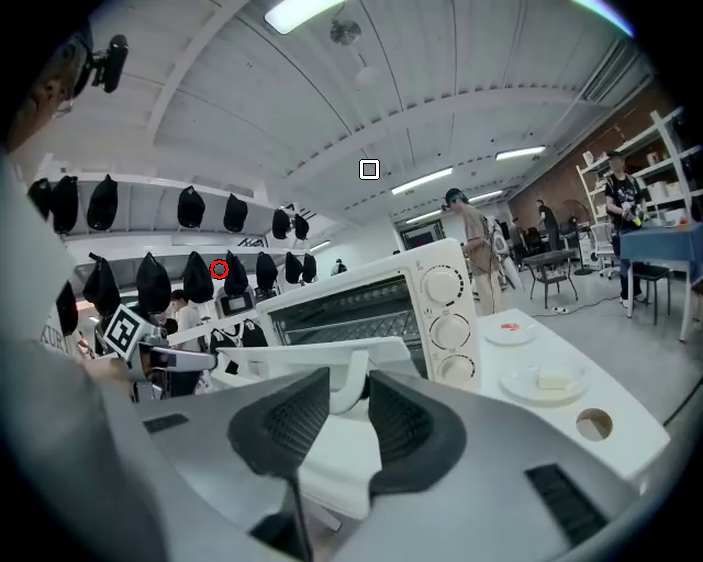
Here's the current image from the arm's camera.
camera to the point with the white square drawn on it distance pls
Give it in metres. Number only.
2.632

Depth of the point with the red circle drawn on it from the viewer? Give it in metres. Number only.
1.122

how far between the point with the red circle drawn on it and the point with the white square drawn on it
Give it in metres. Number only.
2.837

